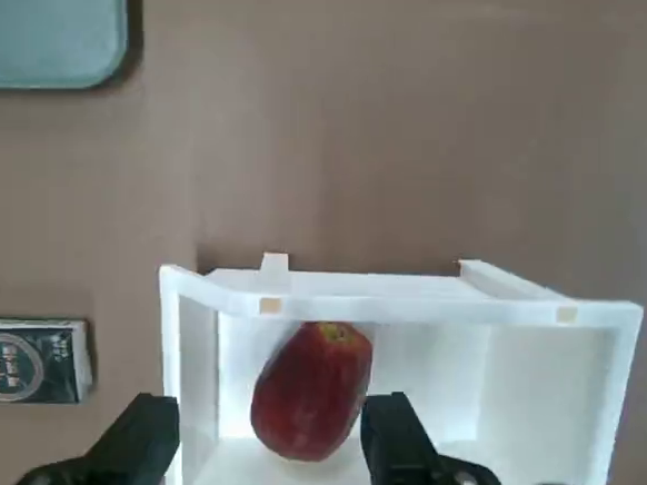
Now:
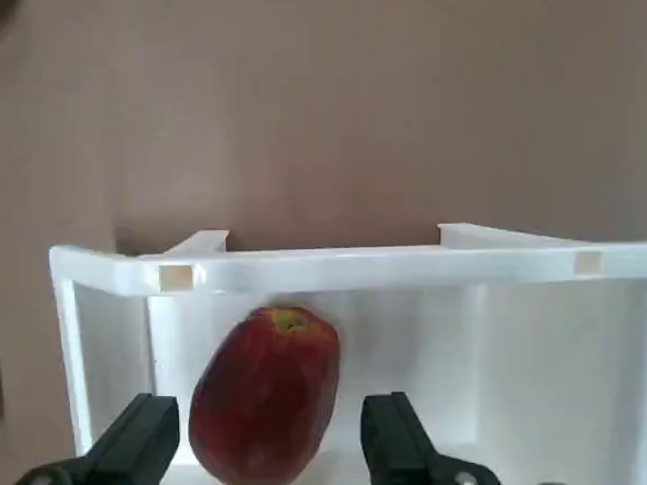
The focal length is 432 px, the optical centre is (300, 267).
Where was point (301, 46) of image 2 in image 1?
[358, 109]
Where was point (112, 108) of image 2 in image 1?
[203, 151]
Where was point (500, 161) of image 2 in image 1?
[516, 211]
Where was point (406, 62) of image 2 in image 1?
[443, 126]
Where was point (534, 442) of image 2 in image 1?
[523, 444]
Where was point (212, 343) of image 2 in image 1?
[267, 342]
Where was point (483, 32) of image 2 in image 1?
[509, 104]
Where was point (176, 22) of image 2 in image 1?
[258, 85]
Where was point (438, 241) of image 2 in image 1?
[457, 273]
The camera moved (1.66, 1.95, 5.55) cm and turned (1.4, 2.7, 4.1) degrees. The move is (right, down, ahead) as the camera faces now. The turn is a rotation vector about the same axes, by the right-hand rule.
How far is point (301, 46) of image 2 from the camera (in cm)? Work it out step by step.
In image 1: (358, 109)
Lens distortion: small
With the camera's turn undone = (358, 109) rotated by (-1.4, -2.7, -4.1) degrees = (326, 119)
Parallax in y = 119 - 46 = 73 px
Pixels from centre = 119 - 267 = -148 px
Depth = (focal length * move down - pixels from centre * move ahead) / parallax = (432 * 1.95 - (-148) * 5.55) / 73 = (842.4 - (-821.4)) / 73 = 1663.8 / 73 = 22.8 cm
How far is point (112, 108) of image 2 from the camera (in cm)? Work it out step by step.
In image 1: (203, 151)
Lens distortion: small
With the camera's turn undone = (203, 151) rotated by (-1.4, -2.7, -4.1) degrees = (174, 169)
Parallax in x = 174 - 112 = 62 px
Pixels from centre = 174 - 300 = -126 px
Depth = (focal length * move right - pixels from centre * move ahead) / parallax = (432 * 1.66 - (-126) * 5.55) / 62 = (717.12 - (-699.3)) / 62 = 1416.42 / 62 = 22.8 cm
